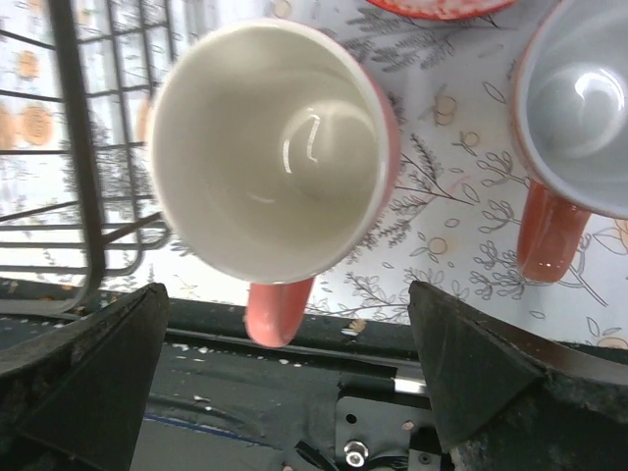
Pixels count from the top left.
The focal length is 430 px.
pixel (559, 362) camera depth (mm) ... 80
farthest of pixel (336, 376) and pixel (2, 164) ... pixel (2, 164)
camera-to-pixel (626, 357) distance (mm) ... 208
